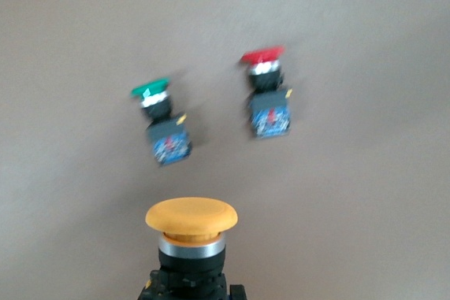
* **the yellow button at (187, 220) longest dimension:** 3.9cm
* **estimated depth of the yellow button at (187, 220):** 12.7cm
